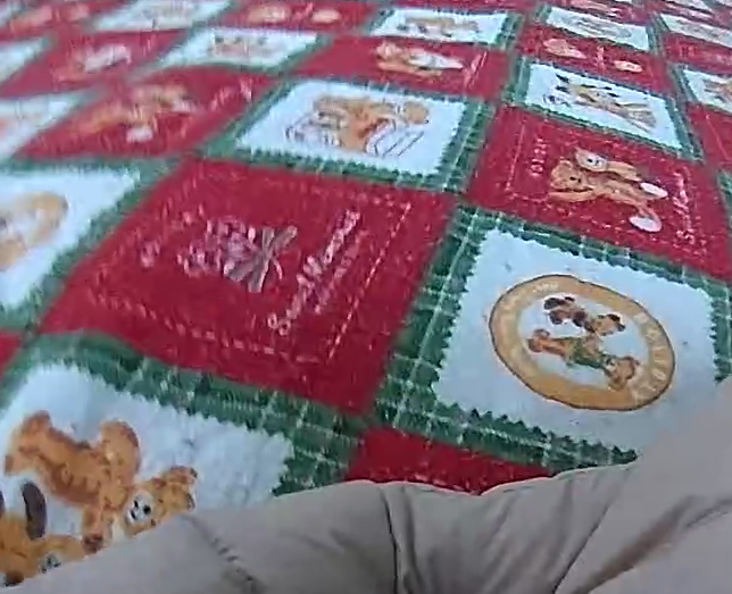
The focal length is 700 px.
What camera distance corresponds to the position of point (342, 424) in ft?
0.509

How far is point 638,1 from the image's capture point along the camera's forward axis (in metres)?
0.600

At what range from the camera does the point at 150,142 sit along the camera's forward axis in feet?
0.872

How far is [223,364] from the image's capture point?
0.167 m

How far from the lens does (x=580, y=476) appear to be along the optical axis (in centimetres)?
12.2

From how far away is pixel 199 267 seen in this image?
19.7cm

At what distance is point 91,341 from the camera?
0.568ft

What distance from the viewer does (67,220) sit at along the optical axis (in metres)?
0.223

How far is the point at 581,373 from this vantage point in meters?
0.171

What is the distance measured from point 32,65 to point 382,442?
1.191ft

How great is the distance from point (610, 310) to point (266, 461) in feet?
0.350

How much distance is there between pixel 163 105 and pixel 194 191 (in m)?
0.091

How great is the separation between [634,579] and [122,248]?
0.170 meters

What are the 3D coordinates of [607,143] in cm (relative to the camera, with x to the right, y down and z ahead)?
(10.0, -7.0, 28.6)

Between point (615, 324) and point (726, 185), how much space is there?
0.432ft

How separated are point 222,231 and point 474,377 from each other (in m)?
0.091

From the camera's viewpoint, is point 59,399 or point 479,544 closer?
point 479,544

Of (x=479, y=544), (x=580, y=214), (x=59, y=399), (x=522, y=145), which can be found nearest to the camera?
(x=479, y=544)

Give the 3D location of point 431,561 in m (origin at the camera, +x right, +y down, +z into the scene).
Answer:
(0.010, 0.043, 0.109)

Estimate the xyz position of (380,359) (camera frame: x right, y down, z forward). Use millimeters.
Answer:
(3, 15, 171)

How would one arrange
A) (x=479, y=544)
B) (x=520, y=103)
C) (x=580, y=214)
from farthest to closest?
(x=520, y=103) → (x=580, y=214) → (x=479, y=544)

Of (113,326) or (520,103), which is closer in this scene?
(113,326)
